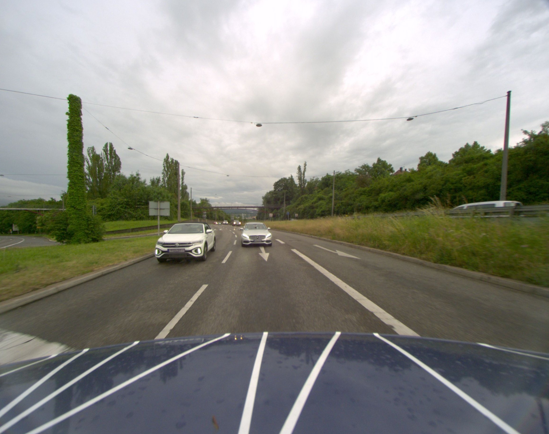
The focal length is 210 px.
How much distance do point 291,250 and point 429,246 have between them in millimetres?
6196

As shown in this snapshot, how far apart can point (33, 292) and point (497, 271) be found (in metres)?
10.9

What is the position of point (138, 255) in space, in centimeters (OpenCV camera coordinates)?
(-629, 177, 960)

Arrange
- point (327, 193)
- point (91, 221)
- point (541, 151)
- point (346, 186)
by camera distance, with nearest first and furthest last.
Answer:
1. point (91, 221)
2. point (541, 151)
3. point (346, 186)
4. point (327, 193)

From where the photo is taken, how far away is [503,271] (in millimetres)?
5105

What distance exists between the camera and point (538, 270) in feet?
15.5

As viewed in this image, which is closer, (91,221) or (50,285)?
(50,285)

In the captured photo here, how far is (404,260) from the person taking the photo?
812cm

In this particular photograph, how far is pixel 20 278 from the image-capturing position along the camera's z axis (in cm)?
608

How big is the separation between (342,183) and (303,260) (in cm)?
6017

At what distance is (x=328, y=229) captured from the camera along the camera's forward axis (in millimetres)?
17401

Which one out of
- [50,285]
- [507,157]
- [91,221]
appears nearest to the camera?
[50,285]

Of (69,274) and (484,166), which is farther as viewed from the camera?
(484,166)

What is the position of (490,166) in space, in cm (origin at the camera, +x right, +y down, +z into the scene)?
(2298, -533, 2408)

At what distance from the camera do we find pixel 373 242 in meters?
11.0

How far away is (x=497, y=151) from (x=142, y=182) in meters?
60.8

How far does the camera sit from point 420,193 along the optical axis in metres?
30.3

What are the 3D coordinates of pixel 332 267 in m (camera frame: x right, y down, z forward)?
(2.07, 1.83, 7.68)

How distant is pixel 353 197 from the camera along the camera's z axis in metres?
46.4

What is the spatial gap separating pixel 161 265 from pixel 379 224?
11.4 metres

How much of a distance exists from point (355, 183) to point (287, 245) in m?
54.5

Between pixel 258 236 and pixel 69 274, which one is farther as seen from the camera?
pixel 258 236

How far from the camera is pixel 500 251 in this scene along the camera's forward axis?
5840 mm
